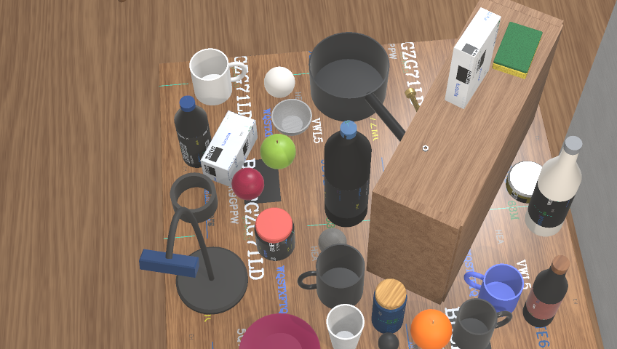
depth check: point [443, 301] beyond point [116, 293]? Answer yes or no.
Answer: No.
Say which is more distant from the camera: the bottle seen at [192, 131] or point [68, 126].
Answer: Point [68, 126].
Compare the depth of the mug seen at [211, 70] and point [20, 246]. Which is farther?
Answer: Point [20, 246].
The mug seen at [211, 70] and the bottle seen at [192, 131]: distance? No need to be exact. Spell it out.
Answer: Twenty-six centimetres.
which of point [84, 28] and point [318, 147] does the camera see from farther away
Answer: Point [84, 28].
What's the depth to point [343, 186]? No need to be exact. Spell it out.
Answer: One hundred ninety-nine centimetres.
